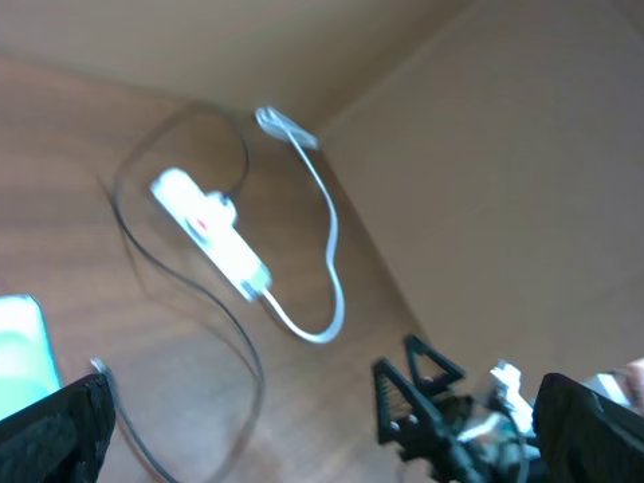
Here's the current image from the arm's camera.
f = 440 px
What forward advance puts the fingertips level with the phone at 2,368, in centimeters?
roughly 19.6 centimeters
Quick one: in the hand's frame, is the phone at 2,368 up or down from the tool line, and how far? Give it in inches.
down: 6.8 inches
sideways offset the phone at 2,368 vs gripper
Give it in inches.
left: 10.3 inches
